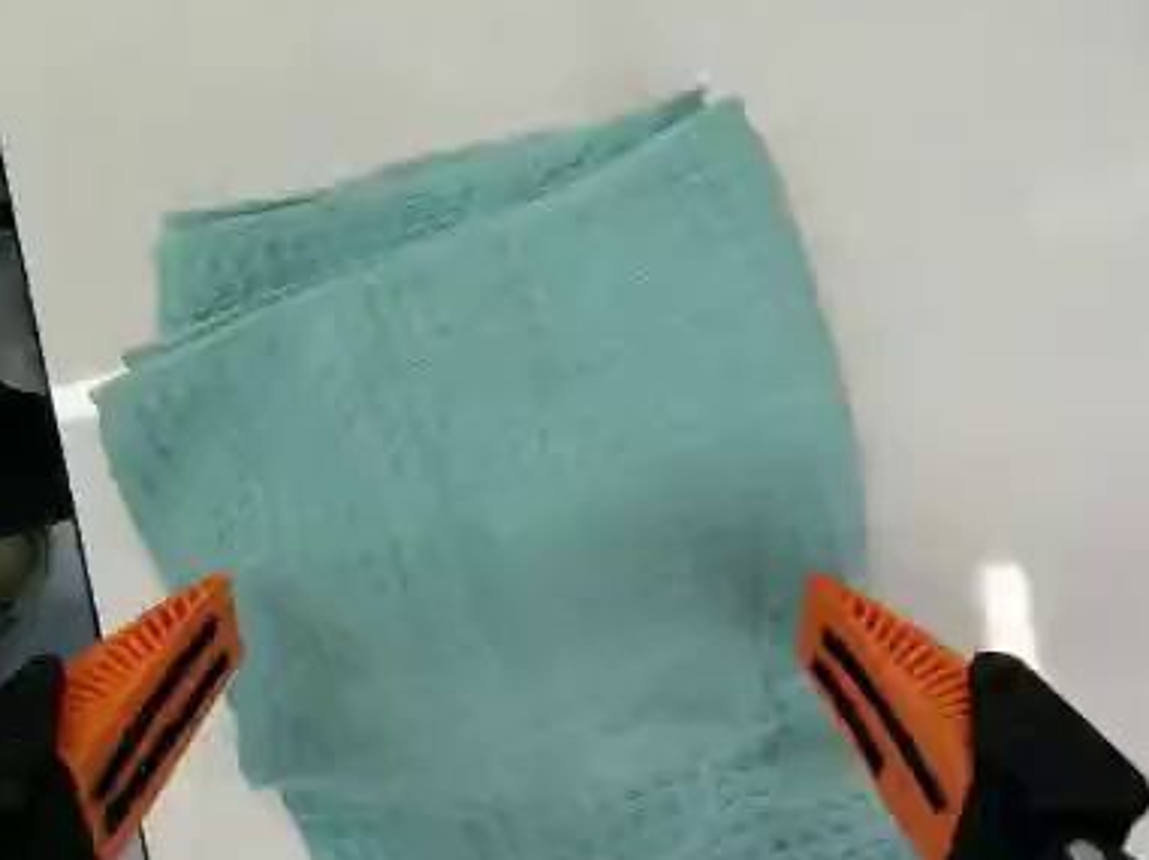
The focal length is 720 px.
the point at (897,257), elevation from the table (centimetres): 0
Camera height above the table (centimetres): 20
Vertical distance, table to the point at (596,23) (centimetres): 0
